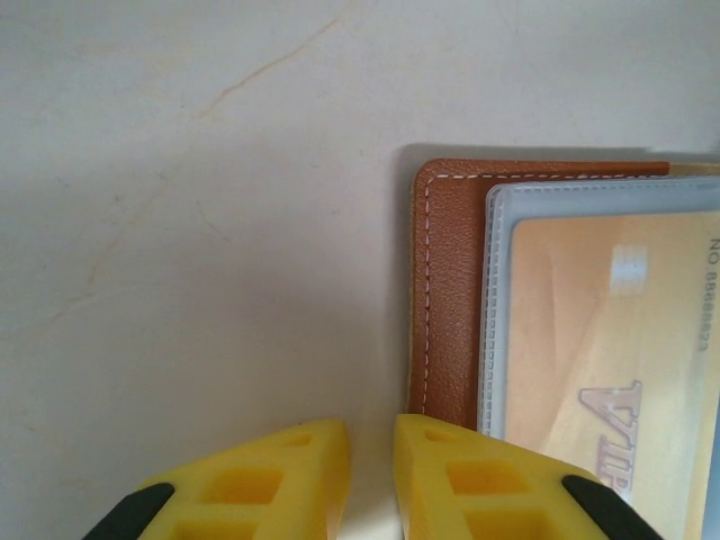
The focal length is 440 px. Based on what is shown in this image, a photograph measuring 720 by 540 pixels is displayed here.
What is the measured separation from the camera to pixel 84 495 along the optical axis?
77mm

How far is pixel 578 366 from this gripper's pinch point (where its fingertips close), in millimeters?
48

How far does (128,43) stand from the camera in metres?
0.07

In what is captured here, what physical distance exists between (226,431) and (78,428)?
0.081 feet

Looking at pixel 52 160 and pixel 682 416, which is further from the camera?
pixel 682 416

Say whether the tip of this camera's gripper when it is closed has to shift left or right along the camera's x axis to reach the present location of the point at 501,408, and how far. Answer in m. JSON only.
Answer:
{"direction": "right", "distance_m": 0.028}

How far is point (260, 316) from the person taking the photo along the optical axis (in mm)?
79

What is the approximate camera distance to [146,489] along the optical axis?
0.06 meters

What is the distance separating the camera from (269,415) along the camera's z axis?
0.08 meters

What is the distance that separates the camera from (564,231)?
0.09 metres

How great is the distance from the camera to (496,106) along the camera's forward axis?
0.08 meters

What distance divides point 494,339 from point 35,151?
3.38 inches

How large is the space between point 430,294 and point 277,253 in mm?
30

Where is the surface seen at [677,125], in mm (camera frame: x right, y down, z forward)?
(67, -30, 93)

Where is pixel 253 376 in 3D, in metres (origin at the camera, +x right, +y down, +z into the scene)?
(-0.019, 0.020, 0.081)

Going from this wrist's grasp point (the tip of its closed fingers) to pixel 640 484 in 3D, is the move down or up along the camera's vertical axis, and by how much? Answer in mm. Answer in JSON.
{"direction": "down", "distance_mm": 18}

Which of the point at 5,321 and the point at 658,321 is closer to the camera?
the point at 5,321

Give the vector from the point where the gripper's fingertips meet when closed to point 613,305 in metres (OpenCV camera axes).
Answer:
(0.053, -0.027, 0.001)

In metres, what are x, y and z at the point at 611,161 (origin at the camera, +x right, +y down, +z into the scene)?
(0.052, -0.022, 0.090)

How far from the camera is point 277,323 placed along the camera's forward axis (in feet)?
0.26

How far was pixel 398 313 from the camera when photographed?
3.35 inches

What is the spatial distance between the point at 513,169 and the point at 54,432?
0.09 meters

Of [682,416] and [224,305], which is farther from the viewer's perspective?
[682,416]

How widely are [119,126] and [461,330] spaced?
0.229 ft

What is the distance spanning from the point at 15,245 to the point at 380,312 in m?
0.06
